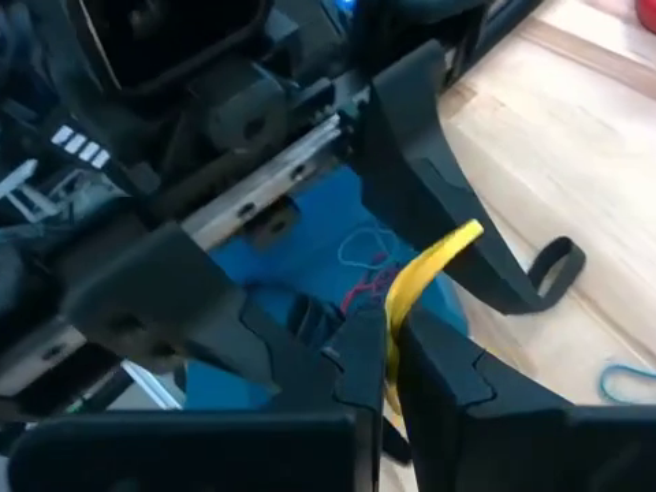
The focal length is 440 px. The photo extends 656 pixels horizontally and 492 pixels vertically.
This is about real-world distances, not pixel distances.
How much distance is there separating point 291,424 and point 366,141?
0.112 metres

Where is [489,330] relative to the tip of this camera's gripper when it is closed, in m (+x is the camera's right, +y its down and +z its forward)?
(0.105, 0.045, 0.220)

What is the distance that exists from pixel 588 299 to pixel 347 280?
0.209 meters

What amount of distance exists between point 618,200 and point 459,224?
0.860 feet

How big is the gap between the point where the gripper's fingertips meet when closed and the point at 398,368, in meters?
0.016

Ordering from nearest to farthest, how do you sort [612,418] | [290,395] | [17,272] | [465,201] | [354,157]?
[612,418]
[290,395]
[17,272]
[465,201]
[354,157]

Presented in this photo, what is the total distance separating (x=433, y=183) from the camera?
0.120m

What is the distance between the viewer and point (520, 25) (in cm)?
44.0

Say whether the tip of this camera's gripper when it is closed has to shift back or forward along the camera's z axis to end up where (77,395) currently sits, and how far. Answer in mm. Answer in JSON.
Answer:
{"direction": "forward", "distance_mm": 27}

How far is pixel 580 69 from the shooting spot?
1.234 ft

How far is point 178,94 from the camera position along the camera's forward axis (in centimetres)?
11.4

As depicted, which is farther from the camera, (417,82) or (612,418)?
(417,82)

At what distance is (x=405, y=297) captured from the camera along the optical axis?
101 millimetres

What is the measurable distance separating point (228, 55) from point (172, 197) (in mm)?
40

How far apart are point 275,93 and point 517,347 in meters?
0.268

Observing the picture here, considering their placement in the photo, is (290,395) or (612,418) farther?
(290,395)

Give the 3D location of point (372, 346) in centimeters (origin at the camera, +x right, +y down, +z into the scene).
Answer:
(0.8, 1.7, 7.7)

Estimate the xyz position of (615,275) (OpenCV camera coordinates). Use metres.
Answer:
(0.196, 0.020, 0.290)

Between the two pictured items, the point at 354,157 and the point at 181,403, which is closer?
the point at 354,157

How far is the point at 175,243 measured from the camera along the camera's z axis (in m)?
0.098

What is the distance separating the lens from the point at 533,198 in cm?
35.1

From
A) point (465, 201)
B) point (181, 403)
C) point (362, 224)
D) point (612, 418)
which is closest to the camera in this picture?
point (612, 418)

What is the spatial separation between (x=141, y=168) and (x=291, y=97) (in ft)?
0.147

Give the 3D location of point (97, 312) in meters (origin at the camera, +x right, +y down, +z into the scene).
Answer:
(-0.047, 0.014, 0.094)

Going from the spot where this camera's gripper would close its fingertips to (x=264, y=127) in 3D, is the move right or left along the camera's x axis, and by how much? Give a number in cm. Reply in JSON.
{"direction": "left", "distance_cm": 3.4}

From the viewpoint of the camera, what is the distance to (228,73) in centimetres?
11.5

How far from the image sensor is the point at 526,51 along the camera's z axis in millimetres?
421
